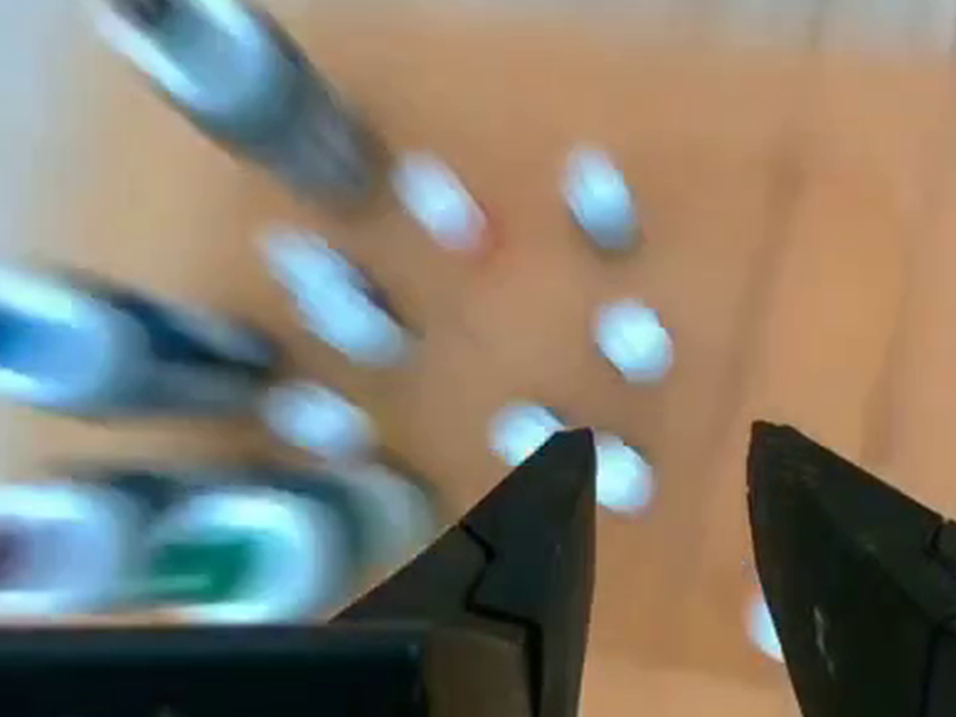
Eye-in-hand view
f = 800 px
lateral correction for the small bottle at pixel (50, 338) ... left
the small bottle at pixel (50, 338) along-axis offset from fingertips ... 7.1 cm
